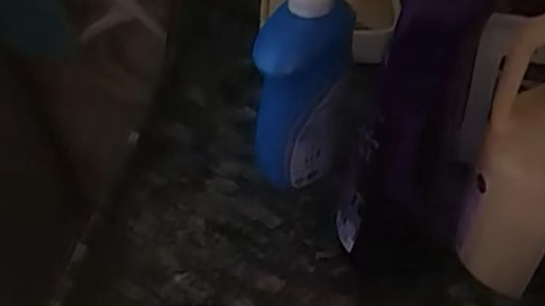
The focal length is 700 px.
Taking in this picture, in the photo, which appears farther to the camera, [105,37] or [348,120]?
[105,37]

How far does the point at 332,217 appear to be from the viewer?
586 millimetres

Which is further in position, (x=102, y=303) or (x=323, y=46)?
(x=102, y=303)

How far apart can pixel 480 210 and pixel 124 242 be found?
0.269 metres

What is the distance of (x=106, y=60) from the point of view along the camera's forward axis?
89.4cm

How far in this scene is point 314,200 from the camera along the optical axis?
0.593 metres

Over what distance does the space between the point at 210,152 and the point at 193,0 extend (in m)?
0.183

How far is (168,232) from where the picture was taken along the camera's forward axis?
574 mm

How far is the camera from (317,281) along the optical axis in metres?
0.550

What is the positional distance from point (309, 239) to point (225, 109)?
168mm

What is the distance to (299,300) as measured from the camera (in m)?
0.540

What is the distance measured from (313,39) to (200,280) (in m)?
0.210

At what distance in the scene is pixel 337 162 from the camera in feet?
1.959

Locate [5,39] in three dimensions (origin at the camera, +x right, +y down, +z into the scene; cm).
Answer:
(-31.7, -13.4, 80.9)

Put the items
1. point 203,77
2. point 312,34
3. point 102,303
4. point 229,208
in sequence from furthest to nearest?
1. point 203,77
2. point 229,208
3. point 102,303
4. point 312,34

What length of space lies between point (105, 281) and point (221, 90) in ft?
0.770

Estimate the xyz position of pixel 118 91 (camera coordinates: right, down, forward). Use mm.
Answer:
(-210, -84, 940)

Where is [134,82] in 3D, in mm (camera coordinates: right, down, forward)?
(-183, -93, 916)

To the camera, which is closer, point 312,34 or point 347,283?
point 312,34

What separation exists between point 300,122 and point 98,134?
52.4cm

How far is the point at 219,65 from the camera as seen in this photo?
2.218ft

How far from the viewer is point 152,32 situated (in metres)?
0.794

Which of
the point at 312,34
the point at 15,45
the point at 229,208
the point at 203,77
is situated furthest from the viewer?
the point at 15,45
